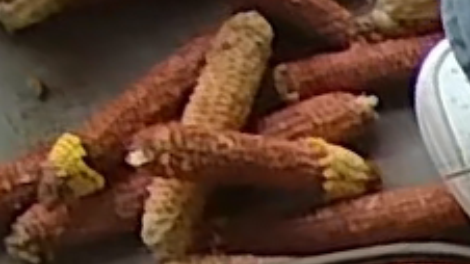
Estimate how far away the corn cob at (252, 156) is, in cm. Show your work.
Edge pixels: (129, 148), (377, 176)
True size ≈ 12.1 cm
Apparent size = √((377 - 129)² + (176 - 148)²) = 250 px
Focal length ≈ 1160 px
Distance = focal length × true size / apparent size = 1160 × 12.1 / 250 = 56.1 cm
